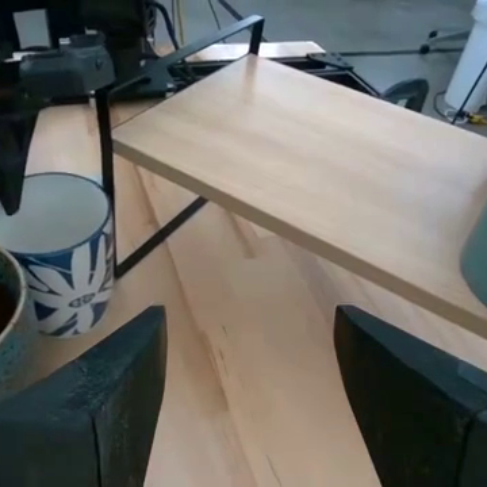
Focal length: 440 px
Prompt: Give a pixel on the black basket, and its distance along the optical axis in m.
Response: Not in view.

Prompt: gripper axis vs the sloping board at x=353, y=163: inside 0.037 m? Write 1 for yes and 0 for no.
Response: 0

